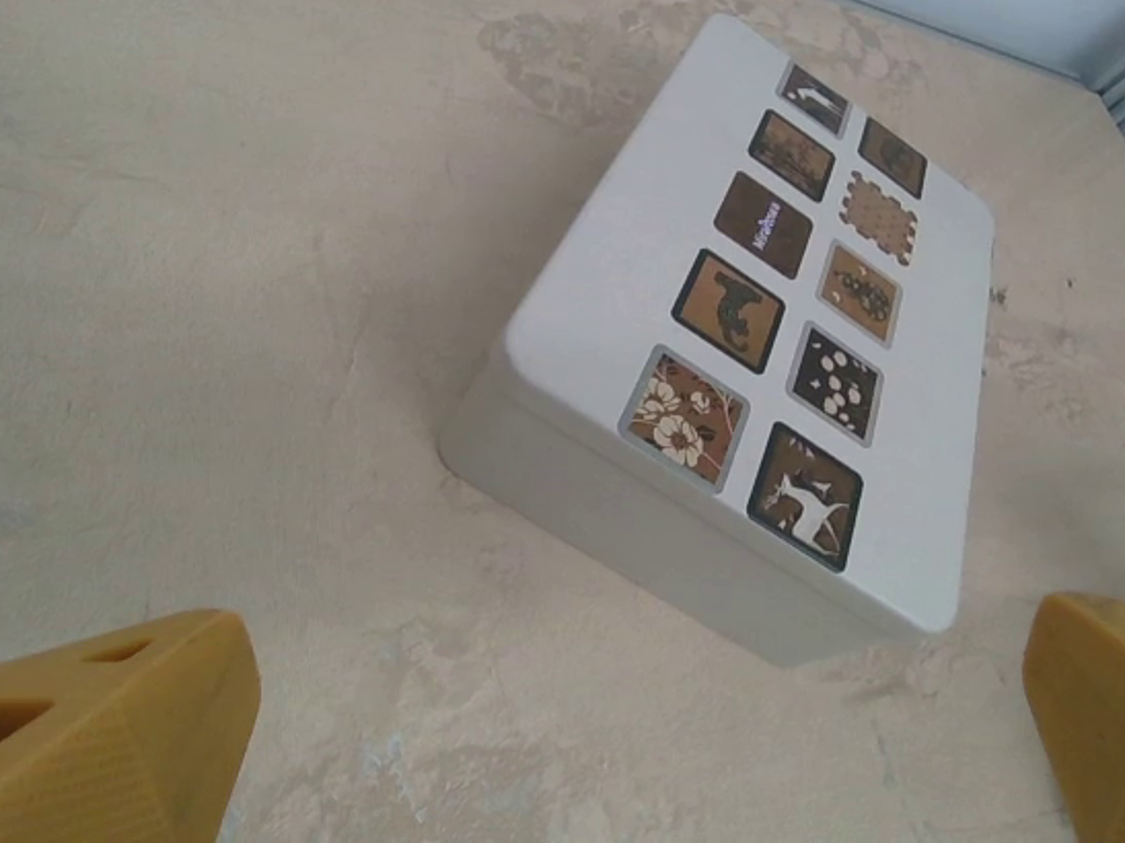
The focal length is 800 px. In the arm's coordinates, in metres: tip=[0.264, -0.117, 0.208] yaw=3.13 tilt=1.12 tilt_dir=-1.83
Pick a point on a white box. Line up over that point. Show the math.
White box: at (618, 461)
Going straight down, the gripper lands at: (336, 787)
Offset right in the picture ~ 0.056 m
Offset up in the picture ~ 0.088 m
Picture right, in the arm's axes = (cos(yaw), sin(yaw)) = (cos(3.13), sin(3.13)) = (-1.000, 0.012)
Picture up, in the arm's axes = (-sin(yaw), cos(yaw)) = (-0.012, -1.000)
Move = offset right * picture right + offset up * picture up = 0.056 * (-1.000, 0.012) + 0.088 * (-0.012, -1.000) = (-0.057, -0.087) m
Target = tip + move = (0.264, -0.117) + (-0.057, -0.087) = (0.207, -0.204) m
Length of the move = sqrt((-0.057)**2 + (-0.087)**2) = 0.104 m
Lined up already (within 0.02 m)? 0.104 >= 0.02, so no
